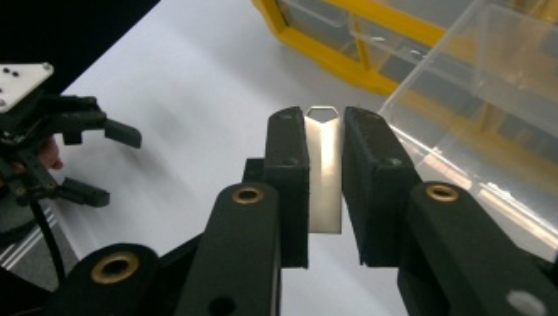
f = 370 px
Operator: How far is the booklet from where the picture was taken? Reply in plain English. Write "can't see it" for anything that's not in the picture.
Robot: can't see it
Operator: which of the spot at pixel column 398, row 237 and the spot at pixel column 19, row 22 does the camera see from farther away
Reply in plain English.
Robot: That would be the spot at pixel column 19, row 22.
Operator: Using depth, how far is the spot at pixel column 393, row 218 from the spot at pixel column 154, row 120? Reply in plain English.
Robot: The distance is about 0.436 metres.
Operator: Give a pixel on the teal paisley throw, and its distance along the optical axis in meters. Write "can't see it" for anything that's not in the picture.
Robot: can't see it
